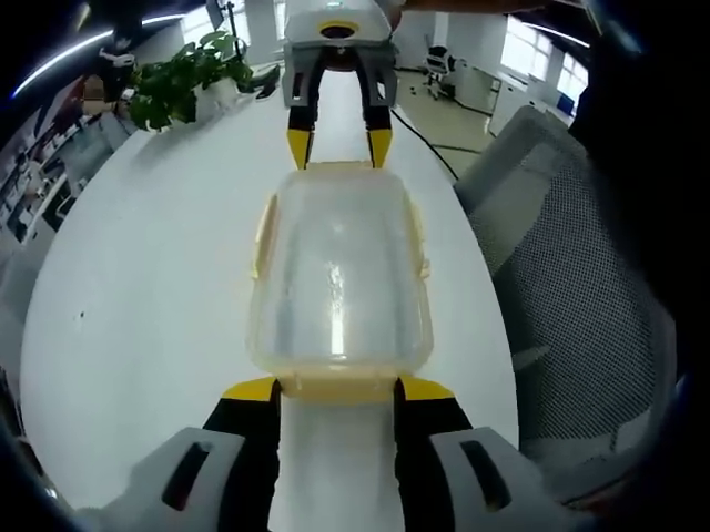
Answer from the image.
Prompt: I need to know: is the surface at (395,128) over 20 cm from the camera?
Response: Yes

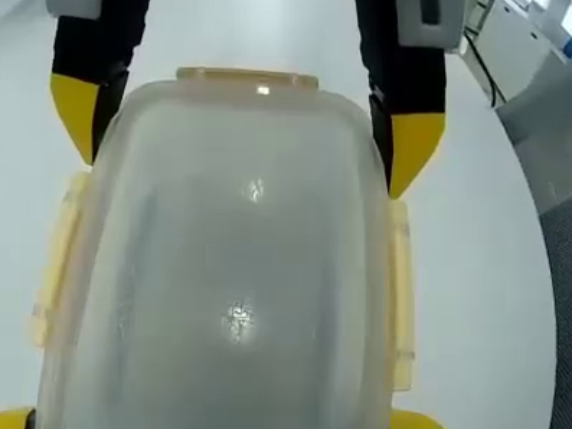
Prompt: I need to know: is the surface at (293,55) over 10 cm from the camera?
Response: Yes

